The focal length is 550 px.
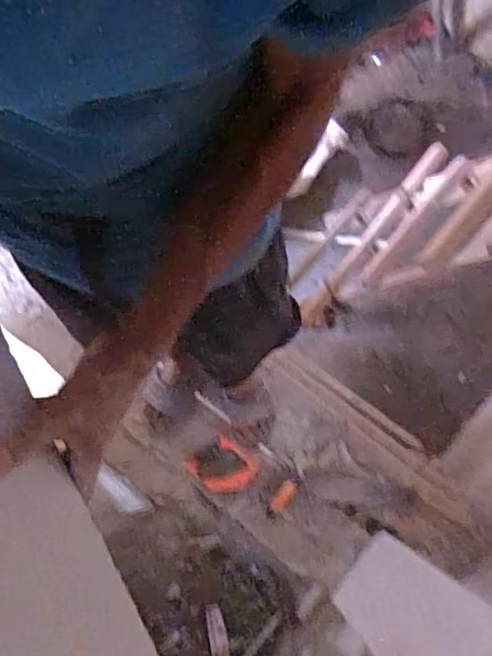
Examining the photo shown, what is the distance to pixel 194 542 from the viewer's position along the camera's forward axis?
8.054 feet

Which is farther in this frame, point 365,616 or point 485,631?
point 365,616

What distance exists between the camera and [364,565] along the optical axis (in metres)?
1.202

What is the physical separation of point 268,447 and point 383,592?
0.421 m

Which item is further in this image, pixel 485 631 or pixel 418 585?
pixel 418 585

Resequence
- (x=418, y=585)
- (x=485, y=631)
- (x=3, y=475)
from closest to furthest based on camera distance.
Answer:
(x=3, y=475)
(x=485, y=631)
(x=418, y=585)

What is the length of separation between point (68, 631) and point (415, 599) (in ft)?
2.787

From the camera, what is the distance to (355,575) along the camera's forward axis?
47.27 inches

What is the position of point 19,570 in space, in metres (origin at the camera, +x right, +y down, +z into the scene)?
(-0.139, 0.151, 0.328)

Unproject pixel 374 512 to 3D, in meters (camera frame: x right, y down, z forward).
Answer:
(0.317, 0.460, 1.287)

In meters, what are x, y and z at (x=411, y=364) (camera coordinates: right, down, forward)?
(0.825, 0.195, 2.667)

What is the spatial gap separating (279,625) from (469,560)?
1.322 meters

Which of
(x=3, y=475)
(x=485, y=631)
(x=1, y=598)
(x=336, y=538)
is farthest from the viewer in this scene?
(x=336, y=538)

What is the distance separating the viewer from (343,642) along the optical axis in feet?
5.341

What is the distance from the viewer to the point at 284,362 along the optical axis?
55.98 inches

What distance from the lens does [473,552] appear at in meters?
1.174

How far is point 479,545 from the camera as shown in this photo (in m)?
1.184

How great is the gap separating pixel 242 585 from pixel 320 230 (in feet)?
5.274

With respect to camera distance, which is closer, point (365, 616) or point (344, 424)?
point (365, 616)

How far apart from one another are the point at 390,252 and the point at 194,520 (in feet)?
5.519

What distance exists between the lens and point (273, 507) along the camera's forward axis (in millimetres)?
1263

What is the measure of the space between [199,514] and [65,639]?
2.320 meters

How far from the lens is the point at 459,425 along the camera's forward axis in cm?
252.6
